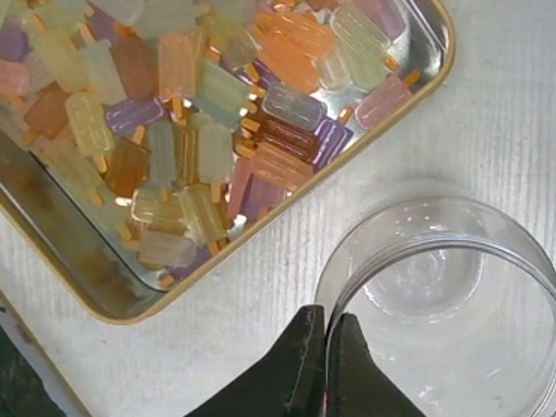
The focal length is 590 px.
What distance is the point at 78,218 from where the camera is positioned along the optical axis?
0.910ft

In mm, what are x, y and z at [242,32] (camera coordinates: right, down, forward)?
(-14, -75, 264)

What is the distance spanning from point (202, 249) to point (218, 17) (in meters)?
0.103

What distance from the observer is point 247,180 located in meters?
0.271

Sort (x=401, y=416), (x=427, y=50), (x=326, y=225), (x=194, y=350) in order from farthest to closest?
(x=194, y=350)
(x=326, y=225)
(x=427, y=50)
(x=401, y=416)

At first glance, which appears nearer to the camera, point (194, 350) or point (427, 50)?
point (427, 50)

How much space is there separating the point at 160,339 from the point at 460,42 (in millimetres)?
203

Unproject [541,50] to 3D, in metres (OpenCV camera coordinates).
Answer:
(0.116, -0.070, 0.254)

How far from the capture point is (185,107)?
0.271 m

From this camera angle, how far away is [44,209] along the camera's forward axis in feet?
0.870

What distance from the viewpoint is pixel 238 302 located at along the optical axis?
294mm

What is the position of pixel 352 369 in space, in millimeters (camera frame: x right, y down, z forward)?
(13, 28, 100)

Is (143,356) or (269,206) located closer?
(269,206)

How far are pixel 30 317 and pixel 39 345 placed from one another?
0.016m

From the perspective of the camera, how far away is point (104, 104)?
10.86 inches

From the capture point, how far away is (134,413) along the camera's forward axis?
1.024ft

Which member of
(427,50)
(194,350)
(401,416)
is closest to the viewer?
(401,416)

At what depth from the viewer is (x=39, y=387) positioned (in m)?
0.299

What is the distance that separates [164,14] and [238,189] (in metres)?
0.081

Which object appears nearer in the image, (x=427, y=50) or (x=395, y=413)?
(x=395, y=413)

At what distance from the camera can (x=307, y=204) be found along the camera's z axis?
0.282m

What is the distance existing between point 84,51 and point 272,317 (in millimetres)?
147

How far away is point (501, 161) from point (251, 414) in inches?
8.46
